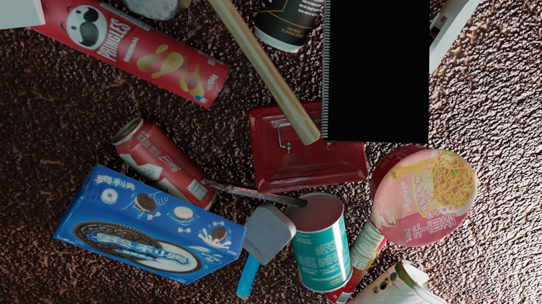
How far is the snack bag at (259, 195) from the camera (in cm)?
68.7
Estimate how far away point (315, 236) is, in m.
0.717
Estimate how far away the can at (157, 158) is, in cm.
66.6
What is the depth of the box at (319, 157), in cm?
66.8
